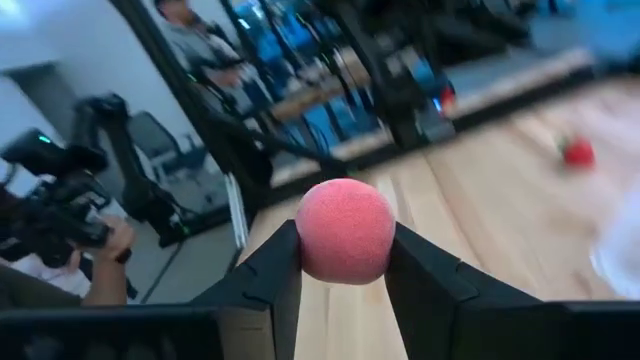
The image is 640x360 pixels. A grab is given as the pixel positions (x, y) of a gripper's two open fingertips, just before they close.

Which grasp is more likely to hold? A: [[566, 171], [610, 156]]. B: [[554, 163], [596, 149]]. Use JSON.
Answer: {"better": "B", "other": "slips"}

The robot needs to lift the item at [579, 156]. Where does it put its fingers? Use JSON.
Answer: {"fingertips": [[552, 160], [604, 154]]}

